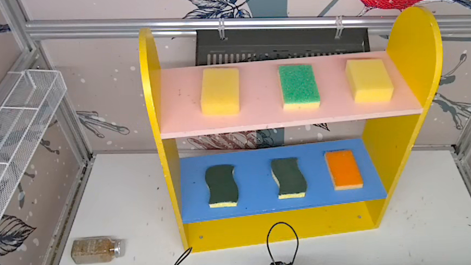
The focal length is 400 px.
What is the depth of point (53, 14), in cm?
93.7
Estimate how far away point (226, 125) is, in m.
0.707
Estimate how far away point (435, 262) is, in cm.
97.1
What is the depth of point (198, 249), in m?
0.994
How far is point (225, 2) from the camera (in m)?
0.935
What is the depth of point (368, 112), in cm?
74.1
